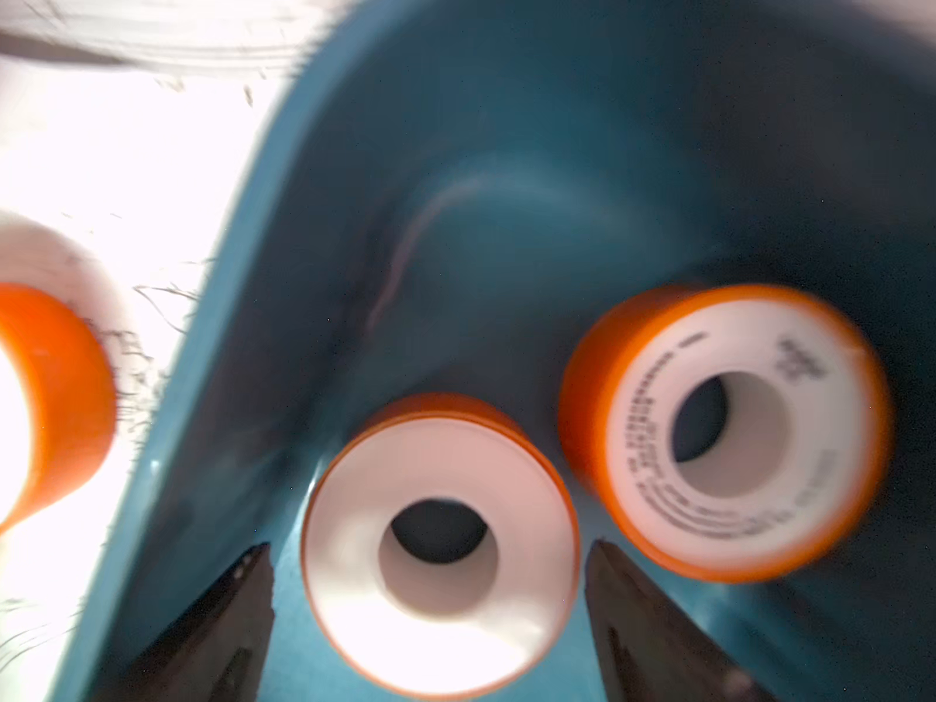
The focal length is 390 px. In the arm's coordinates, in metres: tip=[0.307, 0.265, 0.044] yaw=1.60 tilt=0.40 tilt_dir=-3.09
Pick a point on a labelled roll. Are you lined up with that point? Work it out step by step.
Labelled roll: pixel (734, 515)
Spot straight below the gripper: (433, 510)
Gap right in the image: about 0.075 m
Gap up in the image: about 0.011 m
Image right, in the arm's axes = (cos(yaw), sin(yaw)) = (cos(1.60), sin(1.60)) = (-0.029, 1.000)
Image up, in the arm's axes = (-sin(yaw), cos(yaw)) = (-1.000, -0.029)
Move = gap right * image right + gap up * image up = 0.075 * (-0.029, 1.000) + 0.011 * (-1.000, -0.029) = (-0.013, 0.075) m
Goal = tip + move = (0.307, 0.265) + (-0.013, 0.075) = (0.294, 0.340) m
Length of the move = sqrt((-0.013)^2 + 0.075^2) = 0.076 m
Lined up (within 0.02 m)? 0.076 >= 0.02, so no
